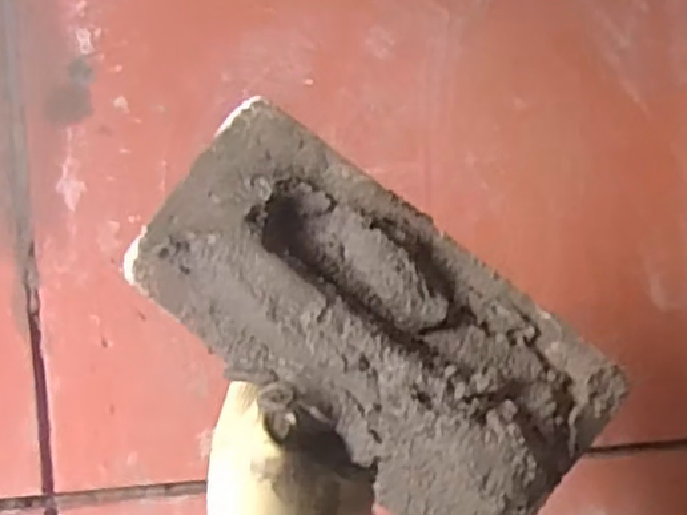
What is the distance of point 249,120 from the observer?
0.371m

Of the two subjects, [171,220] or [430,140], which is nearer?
[171,220]

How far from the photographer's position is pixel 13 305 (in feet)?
1.912

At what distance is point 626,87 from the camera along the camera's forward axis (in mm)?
540

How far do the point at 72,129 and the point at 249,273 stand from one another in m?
0.293

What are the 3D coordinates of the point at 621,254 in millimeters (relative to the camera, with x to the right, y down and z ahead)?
(180, -2, 542)

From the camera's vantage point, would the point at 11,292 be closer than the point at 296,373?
No

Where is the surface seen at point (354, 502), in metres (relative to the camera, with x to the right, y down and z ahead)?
(0.005, 0.104, 0.359)

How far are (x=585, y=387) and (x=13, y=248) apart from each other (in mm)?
409

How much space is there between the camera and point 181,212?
36.9 cm

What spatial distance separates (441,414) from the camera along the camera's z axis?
331 mm

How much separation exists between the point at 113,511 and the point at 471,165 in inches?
13.04

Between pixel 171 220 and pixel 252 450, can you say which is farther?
pixel 171 220

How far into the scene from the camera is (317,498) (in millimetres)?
341

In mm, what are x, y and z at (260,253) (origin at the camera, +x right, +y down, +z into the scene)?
(-34, -2, 346)

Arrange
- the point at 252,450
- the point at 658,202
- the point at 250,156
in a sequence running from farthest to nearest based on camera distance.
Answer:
the point at 658,202 > the point at 250,156 > the point at 252,450

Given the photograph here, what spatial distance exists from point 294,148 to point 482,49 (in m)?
0.235

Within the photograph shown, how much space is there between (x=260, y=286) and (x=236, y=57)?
27.3 centimetres

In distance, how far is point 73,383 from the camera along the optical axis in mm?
577

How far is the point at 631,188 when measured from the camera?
541mm

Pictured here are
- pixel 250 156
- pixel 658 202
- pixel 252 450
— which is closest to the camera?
pixel 252 450

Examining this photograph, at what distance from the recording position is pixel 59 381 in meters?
0.578

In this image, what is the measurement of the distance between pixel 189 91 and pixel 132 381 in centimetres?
20.0
